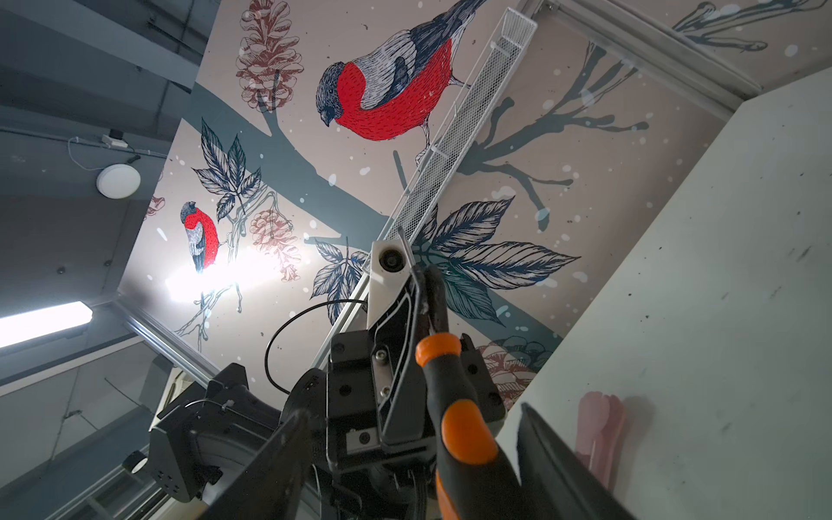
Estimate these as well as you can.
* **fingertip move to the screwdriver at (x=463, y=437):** 0.016 m right, 0.002 m down and 0.003 m back
